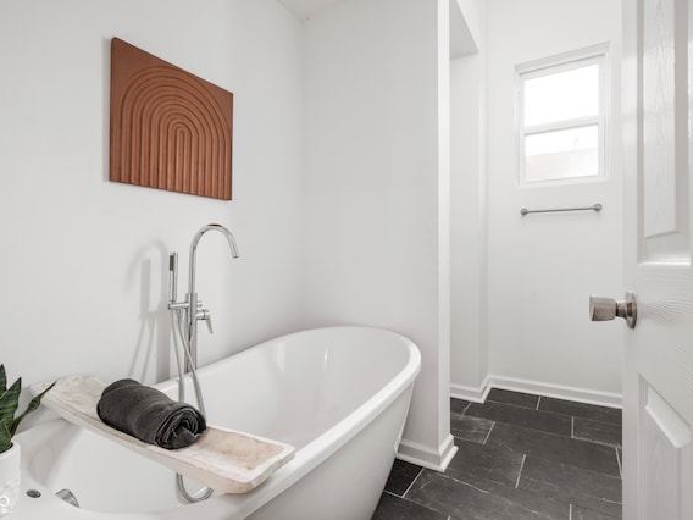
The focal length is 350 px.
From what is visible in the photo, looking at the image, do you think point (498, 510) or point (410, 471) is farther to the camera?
point (410, 471)

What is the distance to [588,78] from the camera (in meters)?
2.48

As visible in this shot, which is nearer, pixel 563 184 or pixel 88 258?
pixel 88 258

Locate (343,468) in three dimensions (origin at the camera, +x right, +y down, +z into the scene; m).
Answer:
(-0.01, 0.57, 0.98)

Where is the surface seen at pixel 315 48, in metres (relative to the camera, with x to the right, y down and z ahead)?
(-0.19, -1.33, 2.24)

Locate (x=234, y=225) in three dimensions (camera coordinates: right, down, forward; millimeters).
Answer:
(-568, -179, 1853)

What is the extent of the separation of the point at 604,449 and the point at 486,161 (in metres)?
2.02

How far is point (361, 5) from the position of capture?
2.04 m

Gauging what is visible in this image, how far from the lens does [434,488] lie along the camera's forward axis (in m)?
1.56

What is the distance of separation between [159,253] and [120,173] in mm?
333

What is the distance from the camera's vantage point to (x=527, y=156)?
2711 millimetres

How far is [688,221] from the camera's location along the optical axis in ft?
1.38

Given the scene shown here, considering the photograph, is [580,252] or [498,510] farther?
[580,252]

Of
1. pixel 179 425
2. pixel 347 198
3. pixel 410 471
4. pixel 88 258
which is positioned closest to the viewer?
pixel 179 425

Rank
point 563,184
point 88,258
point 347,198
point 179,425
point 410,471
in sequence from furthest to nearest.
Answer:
point 563,184 → point 347,198 → point 410,471 → point 88,258 → point 179,425

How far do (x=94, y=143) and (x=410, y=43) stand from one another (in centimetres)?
154

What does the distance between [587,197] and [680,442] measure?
7.99 feet

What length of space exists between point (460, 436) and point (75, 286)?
6.49 feet

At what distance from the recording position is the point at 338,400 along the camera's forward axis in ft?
5.93

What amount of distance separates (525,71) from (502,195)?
97 centimetres

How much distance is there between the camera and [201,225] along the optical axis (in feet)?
5.54

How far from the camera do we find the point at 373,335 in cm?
188

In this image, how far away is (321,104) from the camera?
87.3 inches
